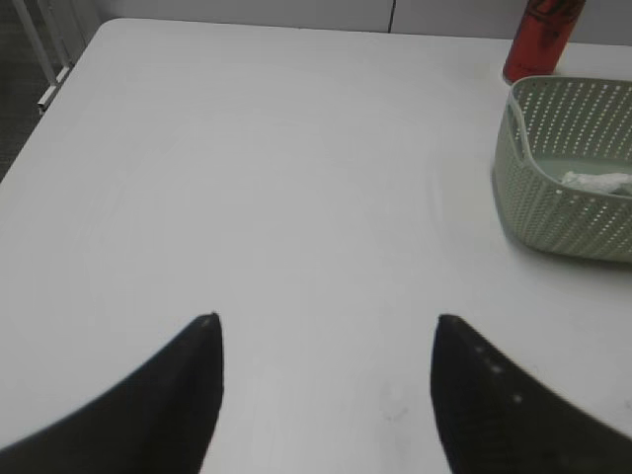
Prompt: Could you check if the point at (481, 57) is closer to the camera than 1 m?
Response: yes

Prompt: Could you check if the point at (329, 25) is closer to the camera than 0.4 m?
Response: no

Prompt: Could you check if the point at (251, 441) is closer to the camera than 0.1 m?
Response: no

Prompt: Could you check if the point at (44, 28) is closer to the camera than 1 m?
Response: yes

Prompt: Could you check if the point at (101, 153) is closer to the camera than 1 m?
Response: yes

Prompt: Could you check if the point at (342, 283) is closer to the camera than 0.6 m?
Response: yes

